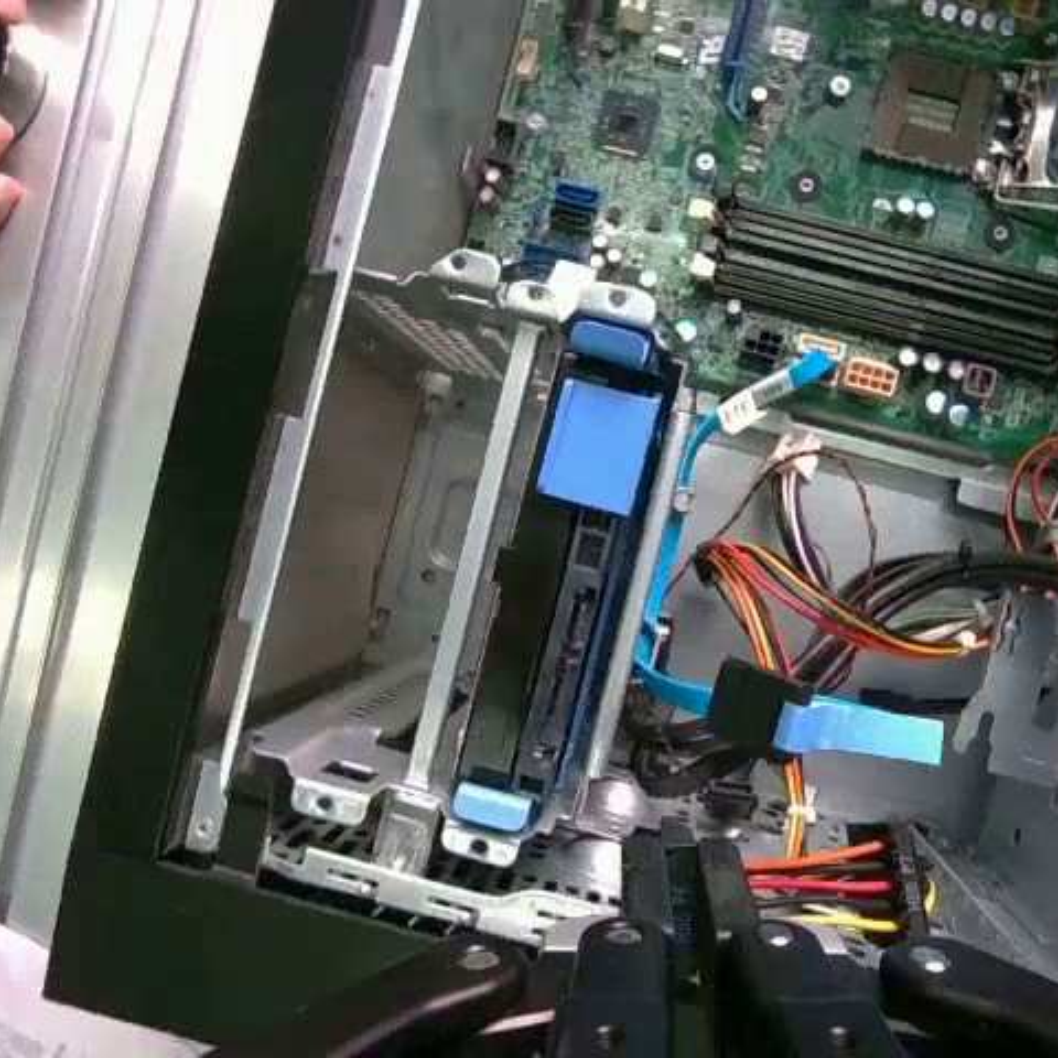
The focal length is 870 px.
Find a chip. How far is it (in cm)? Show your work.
Location: (931, 100)
Endpoints: (919, 165), (946, 60)
Size in the image = √((946 - 919)² + (165 - 60)²) = 108 px
Real size ≈ 4.1 cm
Depth = focal length × real size / size in the image = 870 × 4.1 / 108 = 33.0 cm
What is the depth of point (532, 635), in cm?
19.7
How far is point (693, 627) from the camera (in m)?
0.344
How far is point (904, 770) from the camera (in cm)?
34.4
